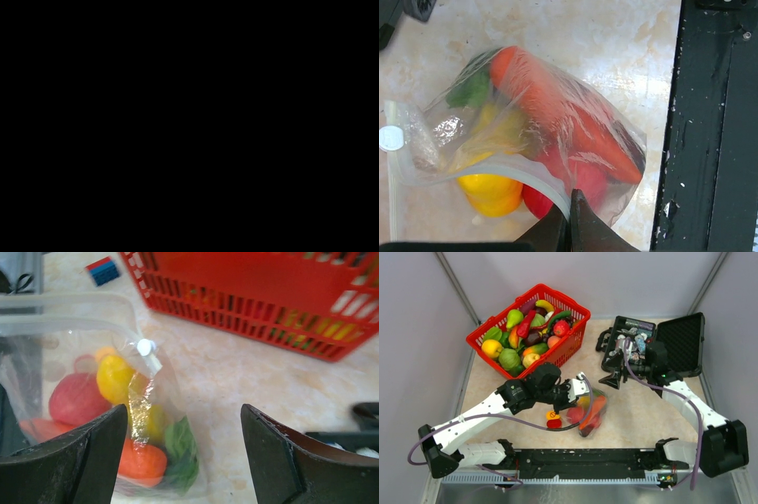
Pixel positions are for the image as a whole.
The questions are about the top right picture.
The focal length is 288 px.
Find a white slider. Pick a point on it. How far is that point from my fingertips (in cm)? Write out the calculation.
Where the fingertips would meet: at (571, 196), depth ≈ 14.9 cm
White slider: at (390, 138), depth ≈ 17.3 cm
Ahead = object depth - fingertip depth = 17.3 - 14.9 = 2.4 cm
Right of the fingertips ≈ -11.0 cm
Down from the fingertips ≈ -3.2 cm
Straight-line distance = √(ahead² + right² + down²) = √(2.4² + (-11.0)² + (-3.2)²) = 11.7 cm
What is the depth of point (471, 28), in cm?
36.3
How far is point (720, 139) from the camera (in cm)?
34.7
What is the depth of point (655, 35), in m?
0.355
